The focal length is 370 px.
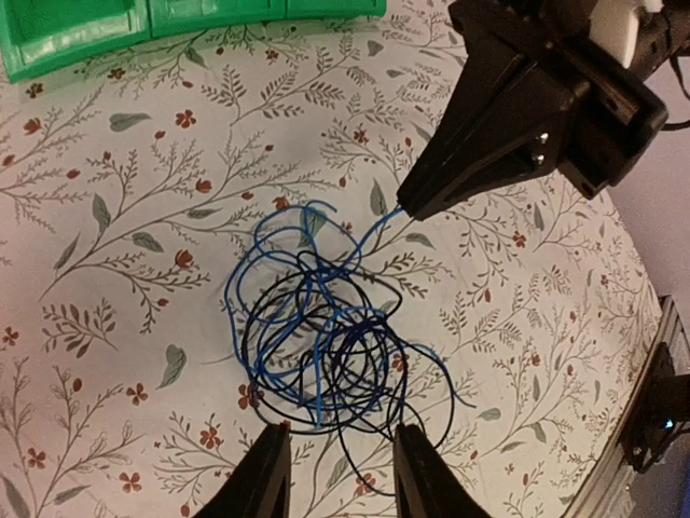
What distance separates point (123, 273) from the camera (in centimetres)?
19.9

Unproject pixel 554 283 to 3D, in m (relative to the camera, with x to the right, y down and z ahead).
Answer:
(0.217, 0.030, 0.332)

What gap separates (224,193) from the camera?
0.240 meters

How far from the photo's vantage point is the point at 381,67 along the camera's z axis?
0.340 m

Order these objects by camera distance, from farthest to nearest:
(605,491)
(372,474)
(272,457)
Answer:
(605,491) → (372,474) → (272,457)

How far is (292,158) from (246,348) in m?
0.142

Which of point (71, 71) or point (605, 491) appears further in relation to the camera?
point (605, 491)

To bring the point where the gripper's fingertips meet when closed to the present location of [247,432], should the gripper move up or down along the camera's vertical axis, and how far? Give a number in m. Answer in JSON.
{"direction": "down", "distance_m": 0.054}

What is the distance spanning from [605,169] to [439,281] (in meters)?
0.164

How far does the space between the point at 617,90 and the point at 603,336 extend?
349 millimetres

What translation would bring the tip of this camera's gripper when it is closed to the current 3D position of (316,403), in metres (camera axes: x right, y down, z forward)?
(-0.016, 0.041, 0.122)

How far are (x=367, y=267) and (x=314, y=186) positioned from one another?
7.1cm

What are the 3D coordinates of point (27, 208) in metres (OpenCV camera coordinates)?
(-0.212, -0.030, 0.184)

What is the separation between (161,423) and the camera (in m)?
0.180

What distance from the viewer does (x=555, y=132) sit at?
12.1 cm

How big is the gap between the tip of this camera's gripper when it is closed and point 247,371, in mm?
129

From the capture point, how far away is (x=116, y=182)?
21.4 cm

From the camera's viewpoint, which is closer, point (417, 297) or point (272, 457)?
point (272, 457)

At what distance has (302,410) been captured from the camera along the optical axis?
0.698 feet

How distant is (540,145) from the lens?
0.433 feet

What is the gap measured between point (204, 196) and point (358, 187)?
0.116 metres

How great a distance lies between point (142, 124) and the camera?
0.765 feet

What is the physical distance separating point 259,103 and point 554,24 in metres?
0.225

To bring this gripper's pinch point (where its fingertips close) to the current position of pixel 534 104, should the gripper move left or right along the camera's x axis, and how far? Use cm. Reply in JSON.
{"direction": "right", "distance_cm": 6.9}

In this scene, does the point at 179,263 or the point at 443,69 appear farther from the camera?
the point at 443,69

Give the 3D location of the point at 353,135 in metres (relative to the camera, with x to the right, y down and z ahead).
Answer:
(0.010, -0.099, 0.296)

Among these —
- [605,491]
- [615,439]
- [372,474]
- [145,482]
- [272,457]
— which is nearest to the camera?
[272,457]
